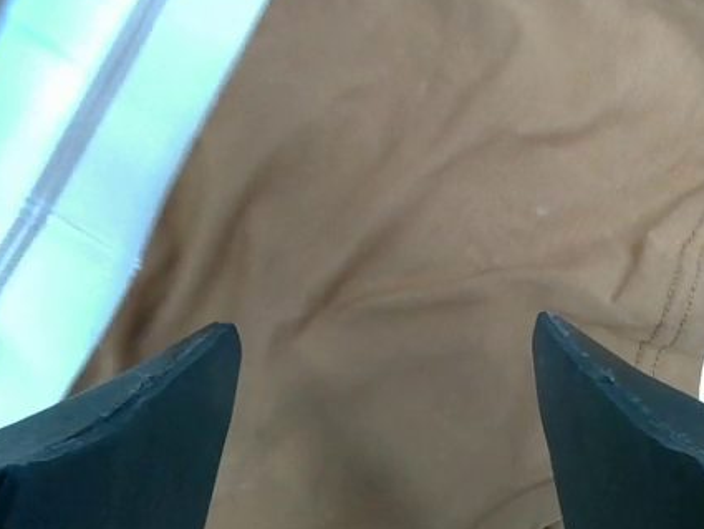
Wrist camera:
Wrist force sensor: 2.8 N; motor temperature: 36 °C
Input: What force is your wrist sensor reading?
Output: My wrist force sensor is reading 2.8 N.
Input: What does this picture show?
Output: It shows a close view of creased brown cloth with a pale striped band, seen between two dark gripper fingers.
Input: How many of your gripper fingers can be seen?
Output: Two fingers
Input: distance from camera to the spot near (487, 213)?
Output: 19.2 cm
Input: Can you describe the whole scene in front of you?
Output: Wrinkled brown fabric fills most of the view, with a pale, bluish-green band bearing a grey stripe across the upper left. Stitching runs along the fabric near the right edge. My two dark gripper fingers reach in from the bottom corners.
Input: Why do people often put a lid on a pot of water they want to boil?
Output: A lid traps the heat, so the water boils sooner.
